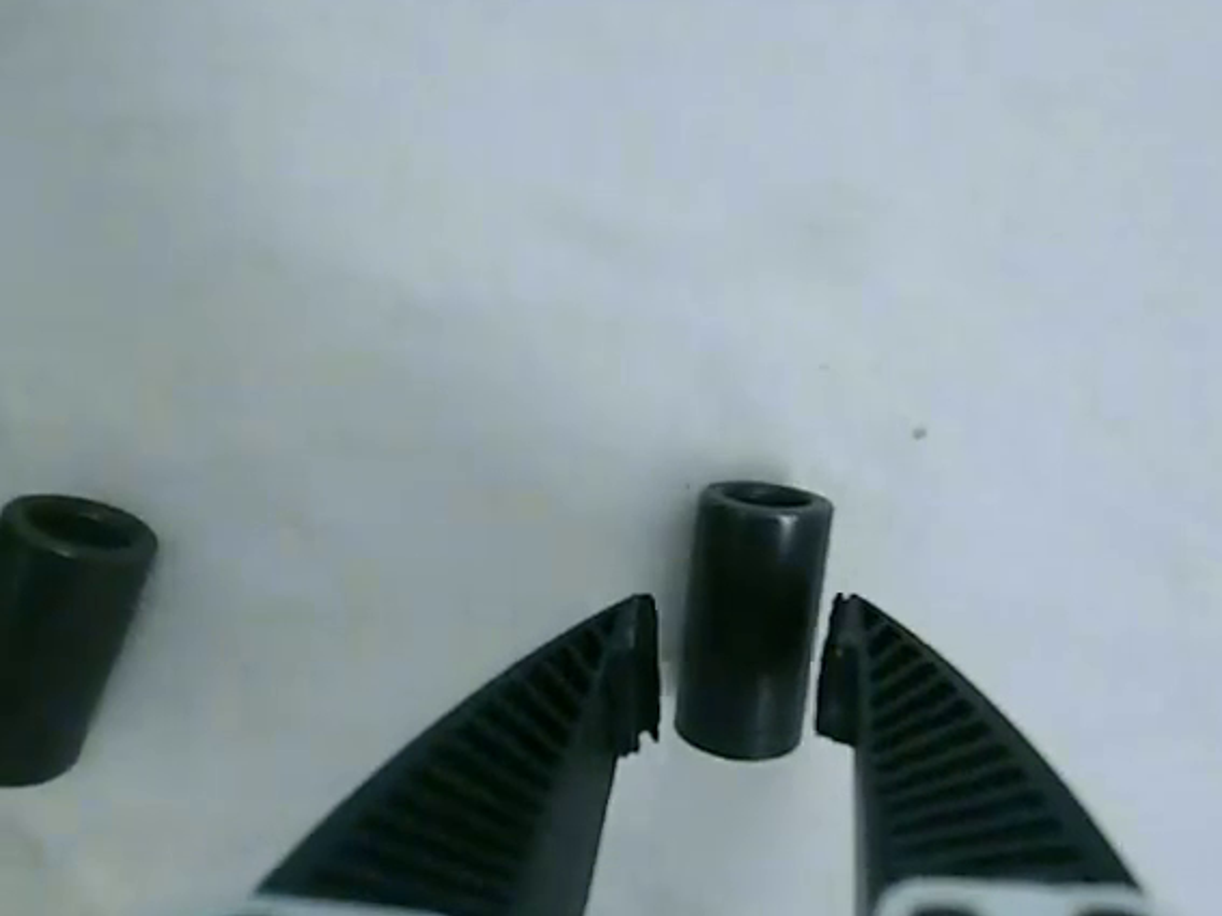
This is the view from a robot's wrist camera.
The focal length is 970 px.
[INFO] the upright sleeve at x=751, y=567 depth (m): 0.12
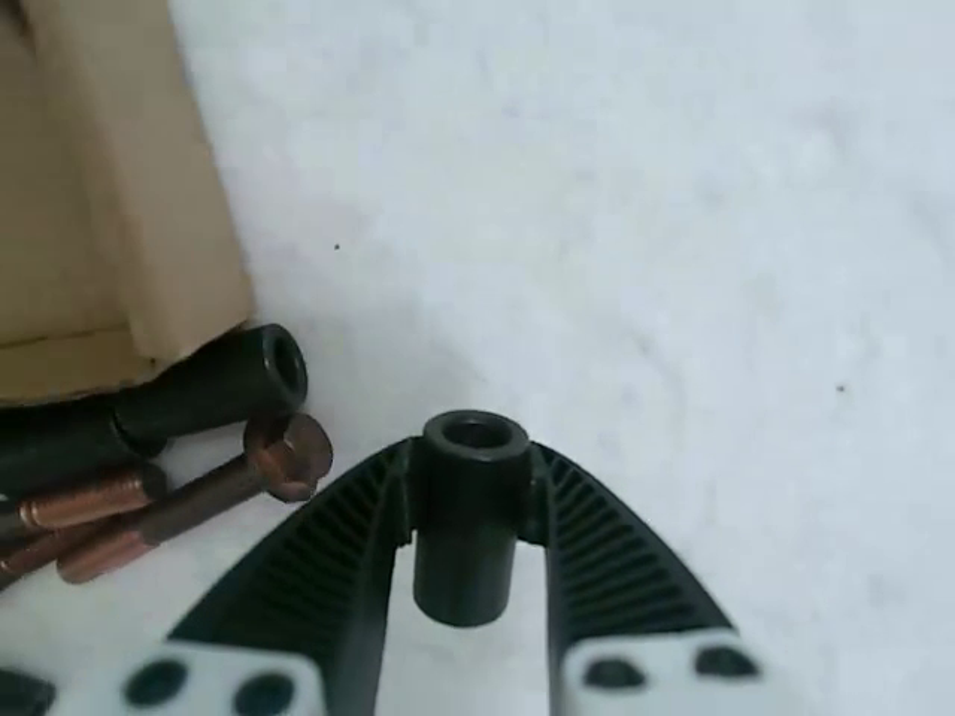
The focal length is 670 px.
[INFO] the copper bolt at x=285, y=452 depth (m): 0.14
